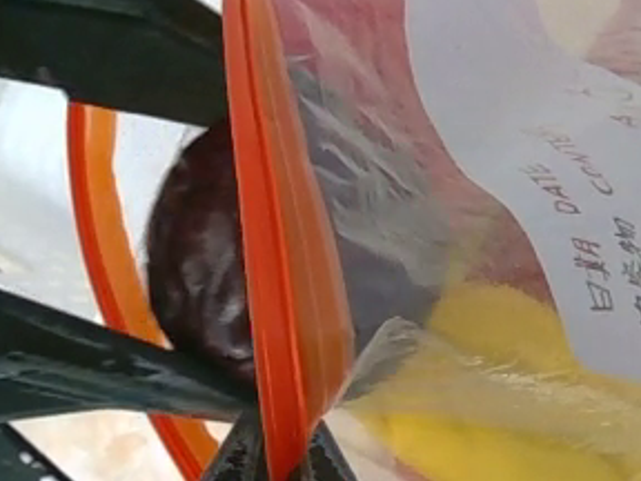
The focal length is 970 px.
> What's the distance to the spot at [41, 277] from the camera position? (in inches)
around 15.5 in
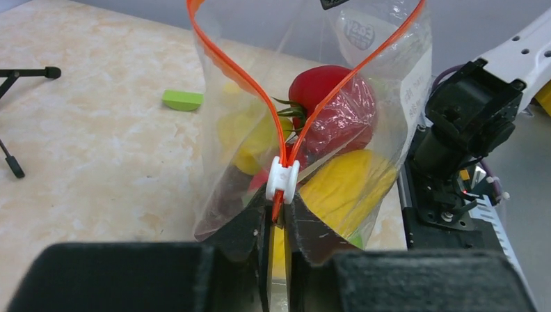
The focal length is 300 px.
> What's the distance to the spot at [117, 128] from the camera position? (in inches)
around 15.2 in
